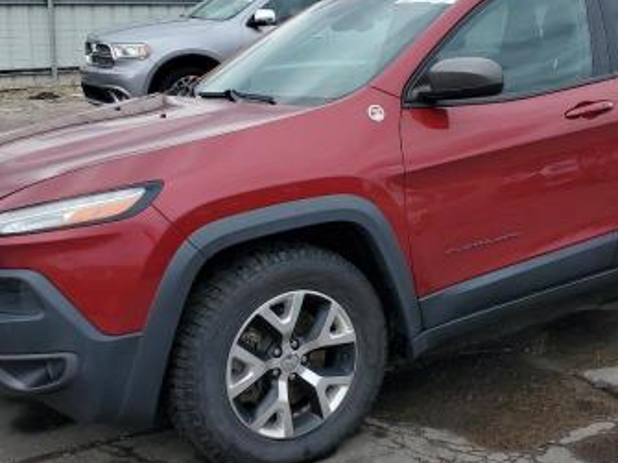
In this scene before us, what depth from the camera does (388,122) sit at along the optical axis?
340cm

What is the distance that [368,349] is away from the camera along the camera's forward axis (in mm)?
3404

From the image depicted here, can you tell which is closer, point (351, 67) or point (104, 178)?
point (104, 178)

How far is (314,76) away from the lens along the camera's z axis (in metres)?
3.79

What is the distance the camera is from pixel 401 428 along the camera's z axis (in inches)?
144

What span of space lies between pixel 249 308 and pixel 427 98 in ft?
3.26

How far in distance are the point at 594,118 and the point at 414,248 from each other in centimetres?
102

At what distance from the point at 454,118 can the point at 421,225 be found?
420 mm

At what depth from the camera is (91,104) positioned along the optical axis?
472 inches

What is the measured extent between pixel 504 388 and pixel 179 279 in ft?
5.28

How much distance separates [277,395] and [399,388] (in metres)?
0.92

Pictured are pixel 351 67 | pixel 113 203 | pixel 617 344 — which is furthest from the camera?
pixel 617 344

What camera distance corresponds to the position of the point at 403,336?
3.54m

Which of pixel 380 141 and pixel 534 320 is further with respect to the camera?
pixel 534 320

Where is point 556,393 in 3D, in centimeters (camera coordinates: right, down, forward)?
(100, 66, 389)

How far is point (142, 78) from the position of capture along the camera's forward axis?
10.3 metres

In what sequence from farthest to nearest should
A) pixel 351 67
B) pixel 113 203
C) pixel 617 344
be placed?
pixel 617 344, pixel 351 67, pixel 113 203

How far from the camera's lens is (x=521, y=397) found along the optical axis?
3.87 metres

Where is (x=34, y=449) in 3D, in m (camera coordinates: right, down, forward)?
(-0.99, 0.79, 3.65)

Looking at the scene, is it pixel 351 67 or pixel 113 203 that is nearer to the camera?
pixel 113 203

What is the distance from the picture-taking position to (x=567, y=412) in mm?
3712

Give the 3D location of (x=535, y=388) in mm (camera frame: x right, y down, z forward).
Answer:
(931, 644, 3952)

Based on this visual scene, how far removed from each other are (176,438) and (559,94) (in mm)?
1984
